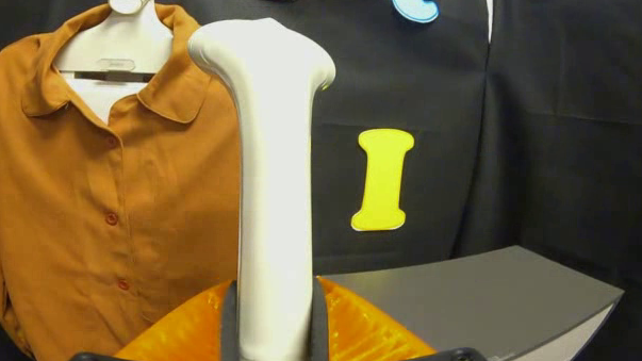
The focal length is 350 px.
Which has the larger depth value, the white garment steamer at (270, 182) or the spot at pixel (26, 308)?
The spot at pixel (26, 308)
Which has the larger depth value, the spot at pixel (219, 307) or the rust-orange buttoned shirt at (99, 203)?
The rust-orange buttoned shirt at (99, 203)
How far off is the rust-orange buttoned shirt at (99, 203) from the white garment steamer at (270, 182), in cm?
About 29.9 centimeters
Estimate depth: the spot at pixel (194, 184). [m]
About 0.358 meters
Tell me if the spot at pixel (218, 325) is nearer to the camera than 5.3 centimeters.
Nope
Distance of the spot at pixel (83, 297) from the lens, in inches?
About 13.2 inches
